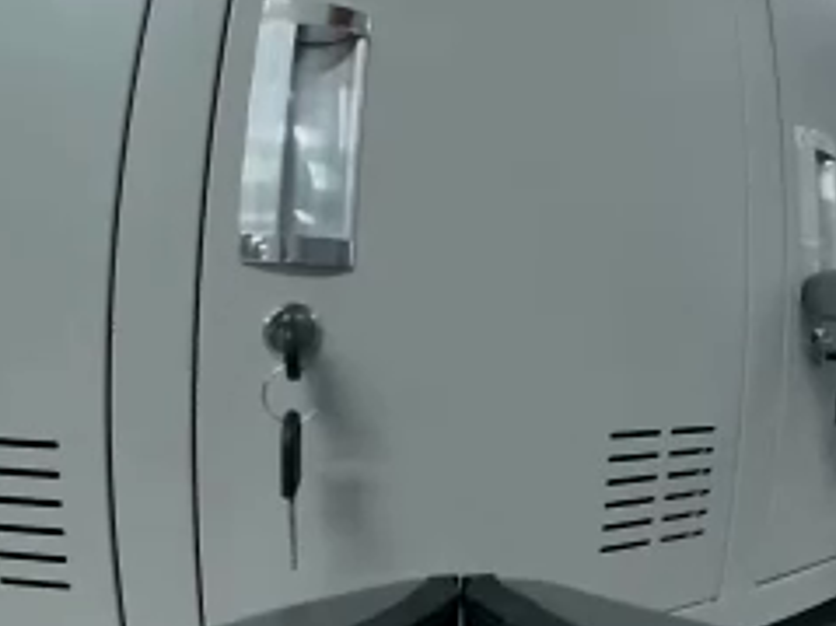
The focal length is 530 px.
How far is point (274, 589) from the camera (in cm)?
18.7
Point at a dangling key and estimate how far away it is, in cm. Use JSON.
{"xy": [292, 449], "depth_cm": 15.7}
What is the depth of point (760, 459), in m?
0.266
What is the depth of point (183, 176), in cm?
17.6
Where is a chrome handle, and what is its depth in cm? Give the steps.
Pixel: (306, 138)
Edge pixels: (247, 132), (359, 140)
Span in pixels = sqrt((359 - 247)^2 + (140 - 132)^2) = 112 px
Real span ≈ 4.2 cm
Depth = focal length * real span / span in pixels = 530 * 4.2 / 112 = 19.9 cm
